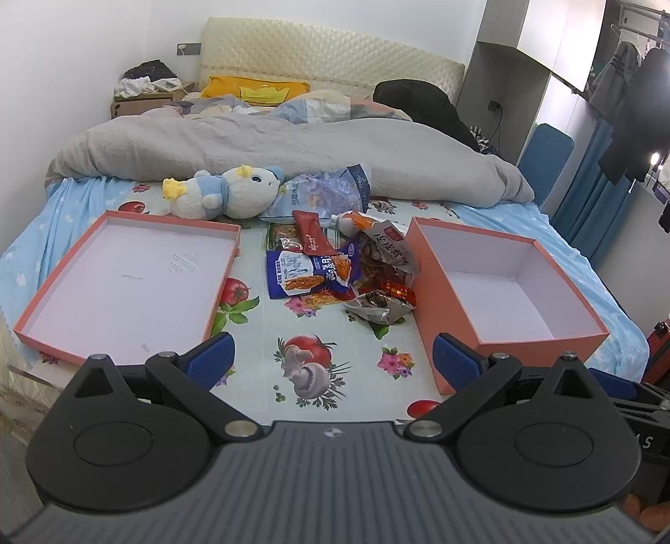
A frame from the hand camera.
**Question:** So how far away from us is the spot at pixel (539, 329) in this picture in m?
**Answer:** Looks like 0.556 meters.

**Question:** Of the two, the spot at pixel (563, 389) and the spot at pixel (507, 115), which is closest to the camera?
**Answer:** I'd say the spot at pixel (563, 389).

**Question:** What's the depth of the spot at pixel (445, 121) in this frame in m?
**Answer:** Roughly 1.275 meters from the viewpoint.

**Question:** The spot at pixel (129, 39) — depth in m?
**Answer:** I'd estimate 1.253 meters.

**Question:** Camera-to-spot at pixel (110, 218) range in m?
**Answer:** That's 0.539 meters.

